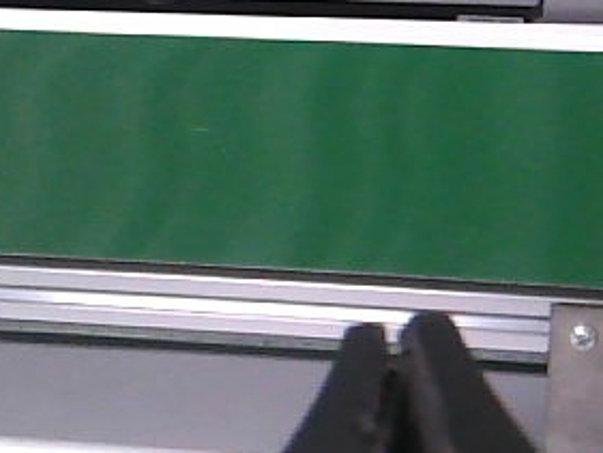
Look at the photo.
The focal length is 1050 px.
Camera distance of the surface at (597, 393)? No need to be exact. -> The surface at (597, 393) sits about 12in away.
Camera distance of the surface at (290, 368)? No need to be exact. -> The surface at (290, 368) sits about 15in away.
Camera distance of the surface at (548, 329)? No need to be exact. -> The surface at (548, 329) sits about 12in away.
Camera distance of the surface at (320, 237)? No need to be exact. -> The surface at (320, 237) sits about 12in away.
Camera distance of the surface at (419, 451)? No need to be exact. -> The surface at (419, 451) sits about 4in away.
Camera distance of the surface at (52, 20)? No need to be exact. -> The surface at (52, 20) sits about 25in away.
